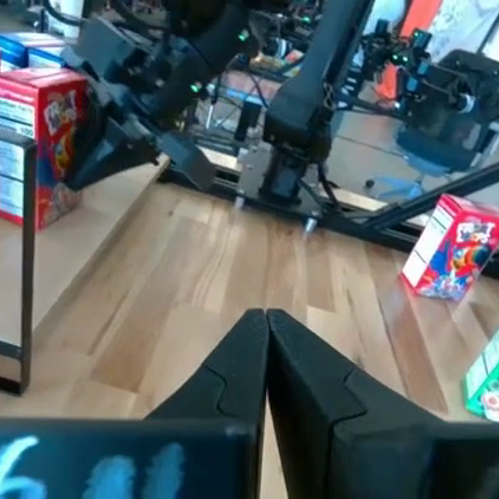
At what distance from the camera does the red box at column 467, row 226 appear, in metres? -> I'd say 0.510 metres.
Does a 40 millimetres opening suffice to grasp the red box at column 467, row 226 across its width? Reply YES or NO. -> NO
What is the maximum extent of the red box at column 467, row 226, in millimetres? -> 124 millimetres.
